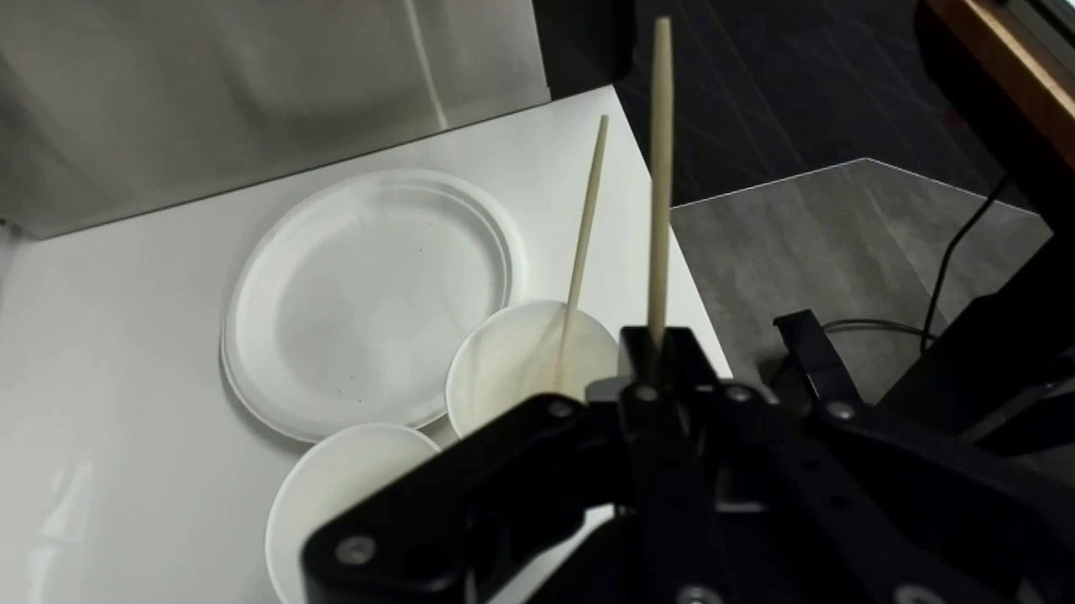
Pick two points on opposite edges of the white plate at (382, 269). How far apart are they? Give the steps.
Actual size ≈ 22.2 cm
Edges: (284, 433), (447, 175)
Size in the image = √((447 - 284)² + (433 - 175)²) = 305 px
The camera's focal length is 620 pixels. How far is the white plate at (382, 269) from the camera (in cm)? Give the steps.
Distance = focal length · actual size / size in the image = 620 · 22.2 / 305 = 45.1 cm
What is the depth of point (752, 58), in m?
1.728
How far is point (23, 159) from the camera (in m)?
0.474
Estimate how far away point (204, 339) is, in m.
0.466
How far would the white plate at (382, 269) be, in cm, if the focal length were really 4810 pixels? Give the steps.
Distance = focal length · actual size / size in the image = 4810 · 22.2 / 305 = 350.1 cm
